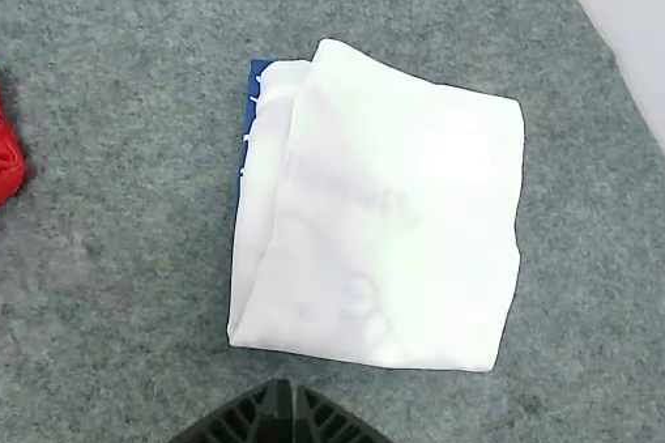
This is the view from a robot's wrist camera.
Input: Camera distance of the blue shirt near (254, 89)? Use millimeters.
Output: 344 millimeters.
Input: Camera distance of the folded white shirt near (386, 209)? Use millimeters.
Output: 304 millimeters.
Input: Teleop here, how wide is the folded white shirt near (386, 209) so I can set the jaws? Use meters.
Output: 0.150 meters.
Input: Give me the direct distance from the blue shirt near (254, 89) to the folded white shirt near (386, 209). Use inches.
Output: 4.5 inches.
